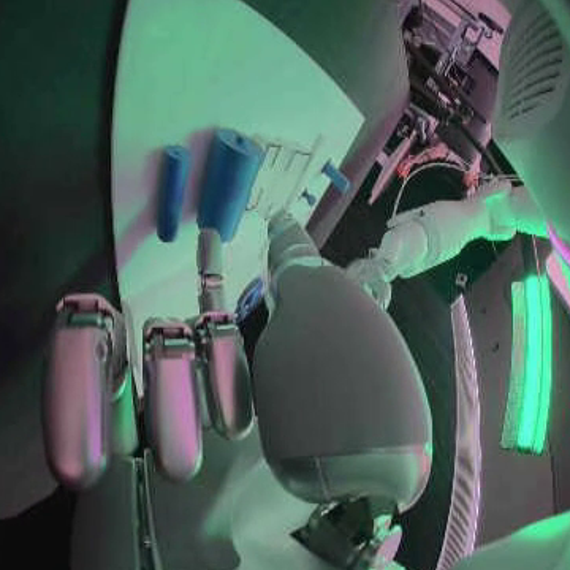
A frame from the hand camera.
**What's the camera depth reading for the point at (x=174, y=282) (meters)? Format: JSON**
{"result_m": 0.176}

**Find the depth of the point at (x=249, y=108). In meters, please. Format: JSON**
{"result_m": 0.127}

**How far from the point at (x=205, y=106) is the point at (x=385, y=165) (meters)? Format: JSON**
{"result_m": 1.825}

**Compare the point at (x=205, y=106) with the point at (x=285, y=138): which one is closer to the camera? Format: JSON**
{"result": "point at (x=205, y=106)"}

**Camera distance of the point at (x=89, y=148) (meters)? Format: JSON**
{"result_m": 0.062}

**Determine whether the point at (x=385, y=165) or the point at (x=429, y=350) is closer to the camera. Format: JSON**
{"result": "point at (x=385, y=165)"}

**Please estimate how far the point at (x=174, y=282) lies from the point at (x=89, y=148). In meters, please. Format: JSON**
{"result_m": 0.125}

